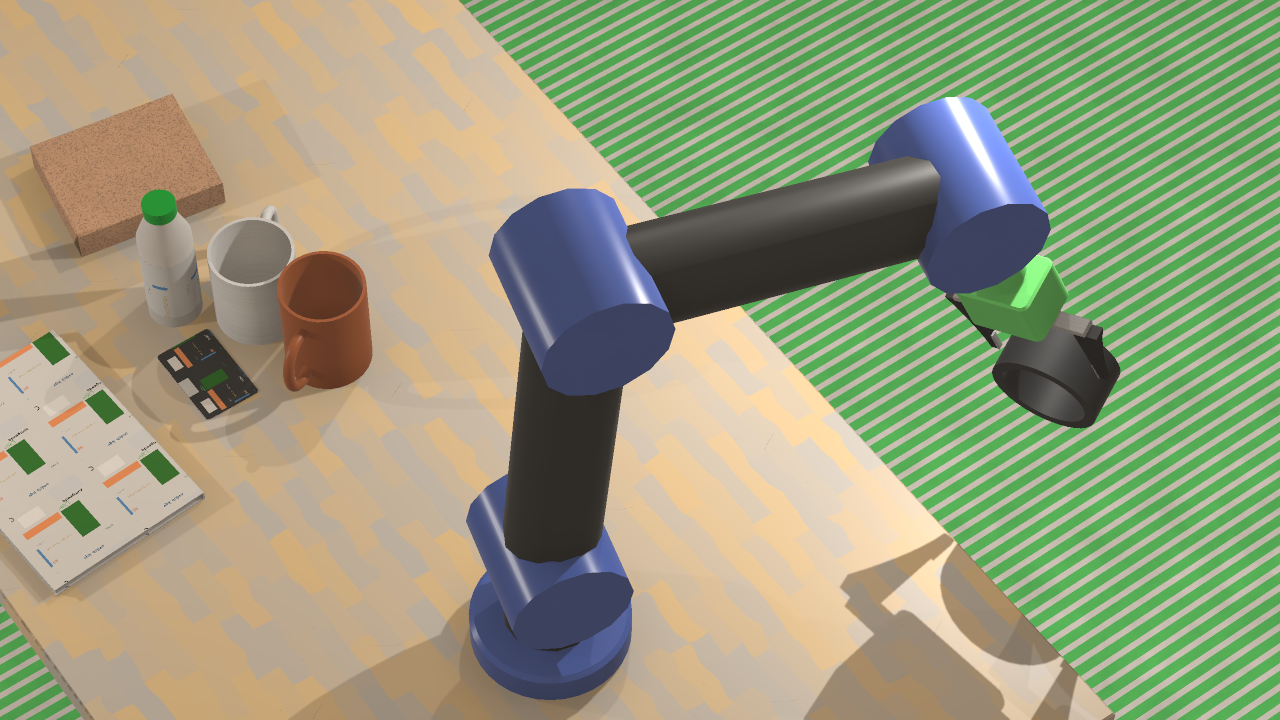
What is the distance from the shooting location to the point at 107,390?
3.00 m

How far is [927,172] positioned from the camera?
2590 millimetres

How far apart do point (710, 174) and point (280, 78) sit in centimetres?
89.3

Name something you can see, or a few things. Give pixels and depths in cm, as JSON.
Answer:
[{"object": "bottle", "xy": [168, 261], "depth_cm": 297.3}]

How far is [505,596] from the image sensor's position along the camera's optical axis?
273.2cm

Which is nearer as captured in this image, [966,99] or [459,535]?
[966,99]

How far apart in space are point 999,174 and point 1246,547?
1237 millimetres

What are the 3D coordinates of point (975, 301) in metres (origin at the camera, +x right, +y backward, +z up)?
(0.270, -2.728, 0.047)

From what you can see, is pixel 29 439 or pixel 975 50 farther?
pixel 975 50

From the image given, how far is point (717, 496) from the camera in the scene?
9.680 feet

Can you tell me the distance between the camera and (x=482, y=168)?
124.50 inches

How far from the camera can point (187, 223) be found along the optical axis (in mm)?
2982

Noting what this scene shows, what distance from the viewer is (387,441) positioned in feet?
9.78

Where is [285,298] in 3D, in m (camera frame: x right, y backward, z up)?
(-0.312, -2.986, 0.054)

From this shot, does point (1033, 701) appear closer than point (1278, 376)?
Yes

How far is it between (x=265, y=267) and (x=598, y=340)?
27.27 inches

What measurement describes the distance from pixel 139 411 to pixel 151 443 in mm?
45

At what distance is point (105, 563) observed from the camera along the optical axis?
290.3 centimetres
